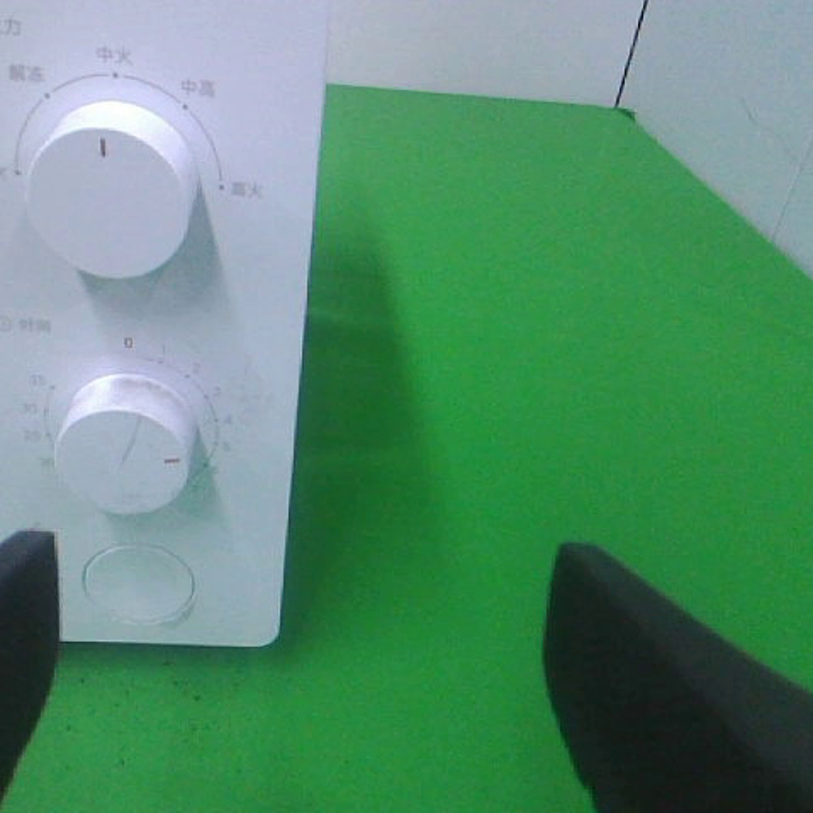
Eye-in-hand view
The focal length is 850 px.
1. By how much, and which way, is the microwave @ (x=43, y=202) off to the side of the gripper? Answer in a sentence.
I need to move sideways to line up with the microwave @ (x=43, y=202), and the move is 59 mm left.
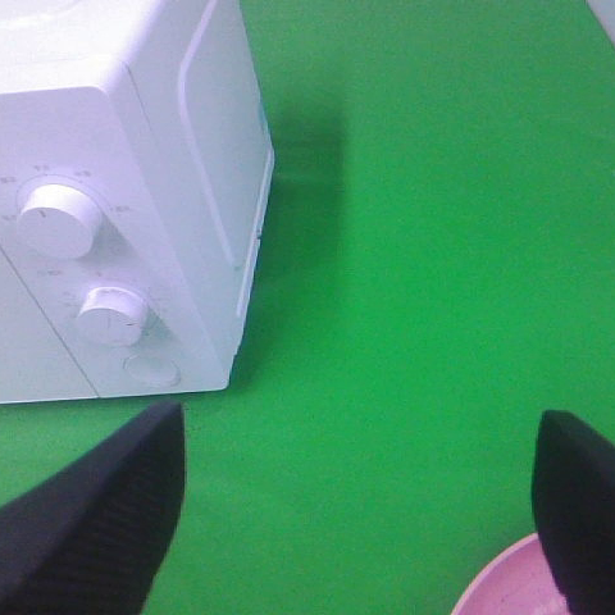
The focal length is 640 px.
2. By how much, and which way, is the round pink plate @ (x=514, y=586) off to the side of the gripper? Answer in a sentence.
I need to move sideways to line up with the round pink plate @ (x=514, y=586), and the move is 81 mm right.
